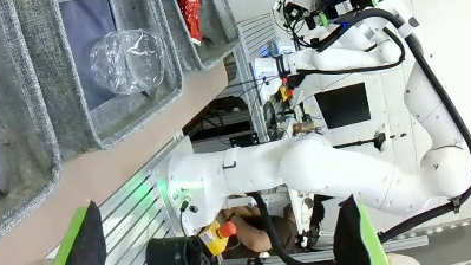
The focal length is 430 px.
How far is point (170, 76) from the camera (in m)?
0.707
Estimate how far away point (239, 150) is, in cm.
101.9
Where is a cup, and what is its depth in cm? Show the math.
Position in the image: (126, 62)
Endpoints: (123, 30), (129, 94)
Size in pixels = √((129 - 123)² + (94 - 30)²) = 64 px
True size ≈ 10.3 cm
Depth = focal length · true size / size in pixels = 430 · 10.3 / 64 = 69.2 cm
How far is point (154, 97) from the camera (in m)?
0.708
